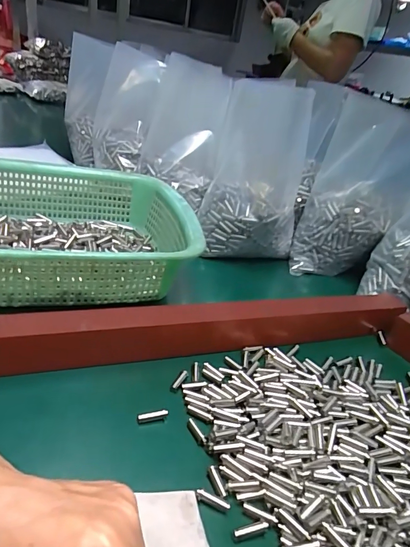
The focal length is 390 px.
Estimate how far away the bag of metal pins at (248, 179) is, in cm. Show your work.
Edges: (266, 80), (238, 257)
True size ≈ 23.2 cm
Size in the image = √((266 − 238)² + (257 − 80)²) = 179 px
Depth = focal length × true size / size in the image = 390 × 23.2 / 179 = 50.5 cm
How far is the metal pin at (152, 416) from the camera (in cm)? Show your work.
Edges: (136, 420), (168, 413)
True size ≈ 2.3 cm
Size in the image = √((168 − 136)² + (420 − 413)²) = 33 px
Depth = focal length × true size / size in the image = 390 × 2.3 / 33 = 27.2 cm
